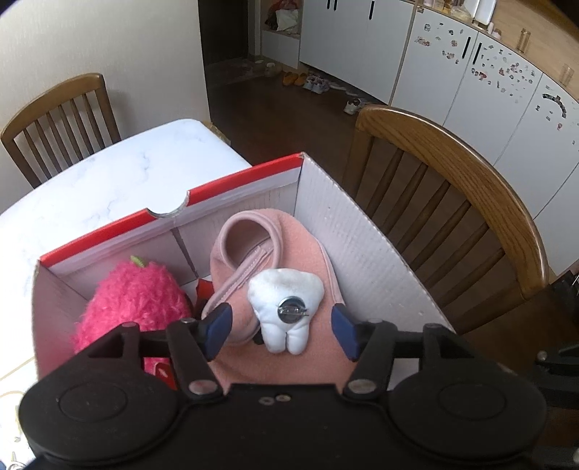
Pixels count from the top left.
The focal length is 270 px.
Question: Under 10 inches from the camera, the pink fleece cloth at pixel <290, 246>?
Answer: Yes.

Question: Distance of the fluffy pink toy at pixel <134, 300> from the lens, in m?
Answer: 0.131 meters.

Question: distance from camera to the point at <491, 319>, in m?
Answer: 0.358 meters.

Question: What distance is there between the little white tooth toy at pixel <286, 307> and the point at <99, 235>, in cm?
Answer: 12.5 centimeters.

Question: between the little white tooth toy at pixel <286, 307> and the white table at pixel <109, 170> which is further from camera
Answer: The white table.

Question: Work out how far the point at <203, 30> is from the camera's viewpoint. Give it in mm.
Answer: 1859 millimeters.

